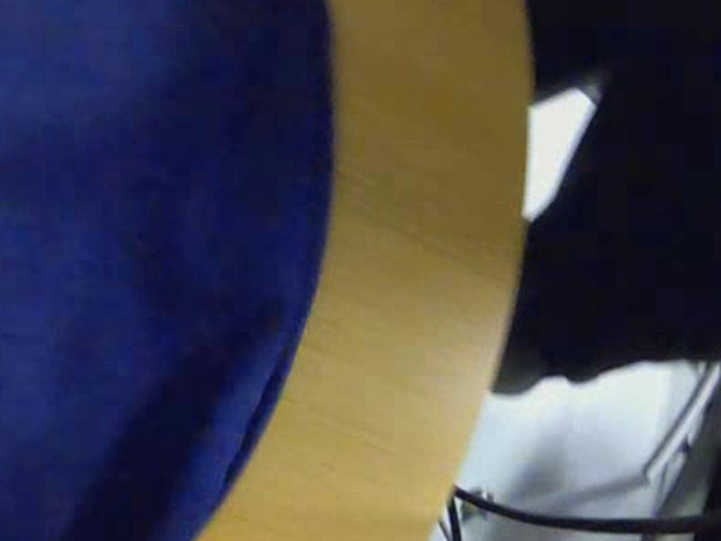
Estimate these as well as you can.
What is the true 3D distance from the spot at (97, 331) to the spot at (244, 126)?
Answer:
~0.076 m
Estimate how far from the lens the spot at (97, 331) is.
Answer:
~0.123 m
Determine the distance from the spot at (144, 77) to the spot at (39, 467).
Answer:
~0.121 m
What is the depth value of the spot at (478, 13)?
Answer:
~0.225 m
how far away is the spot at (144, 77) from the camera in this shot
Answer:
~0.146 m
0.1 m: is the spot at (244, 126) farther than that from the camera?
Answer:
Yes
